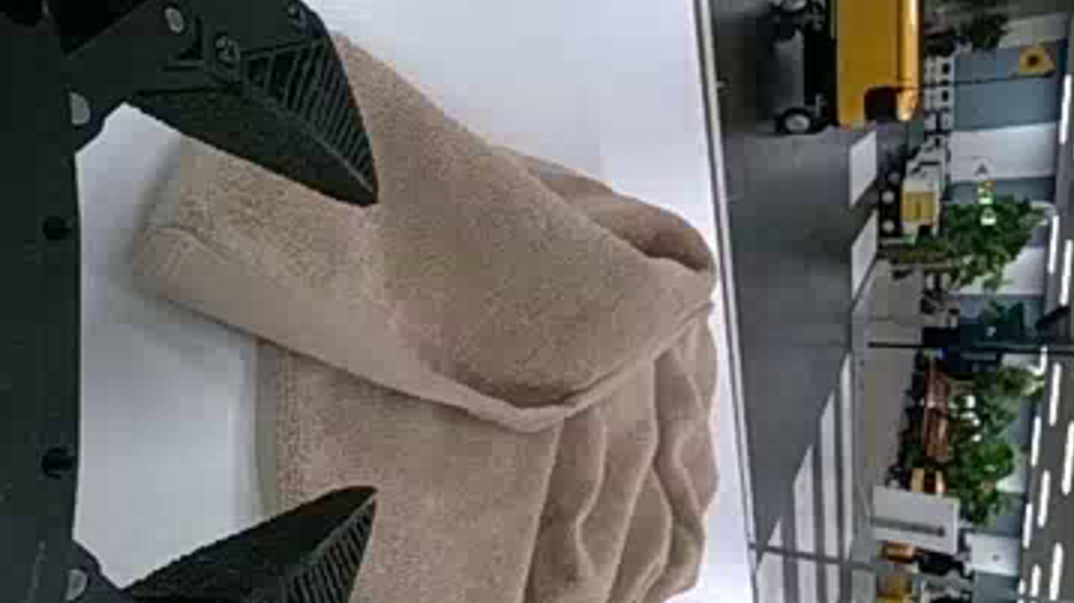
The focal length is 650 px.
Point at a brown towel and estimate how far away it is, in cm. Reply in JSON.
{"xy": [475, 313], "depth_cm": 28.0}
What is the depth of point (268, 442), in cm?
23.5
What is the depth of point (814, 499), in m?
5.186
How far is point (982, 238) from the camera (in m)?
8.078
